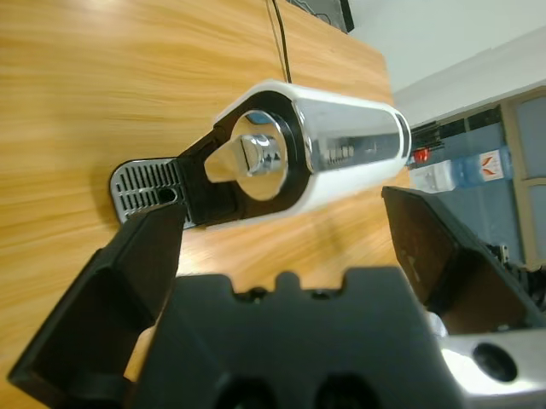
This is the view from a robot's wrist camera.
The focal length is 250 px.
Estimate how far from the lens the spot at pixel 496,278 is. (in meters) Leave out the unit.
0.065
For this image, is the camera closer to the spot at pixel 344,15 or not, when compared with the spot at pixel 402,38? (Y/N)
N
Check which of the spot at pixel 296,102 and the spot at pixel 245,55 is farther from the camera.
spot at pixel 245,55
Tell me the distance from the viewpoint to the spot at pixel 351,172. (in meters) Leave out the unit.
0.202
Has the spot at pixel 397,80 got more than 3 m of space between it and the camera? (Y/N)
N
Judging from the image, how far is the spot at pixel 397,80 from the spot at pixel 402,38 in meters? Leave out the unit.
0.313
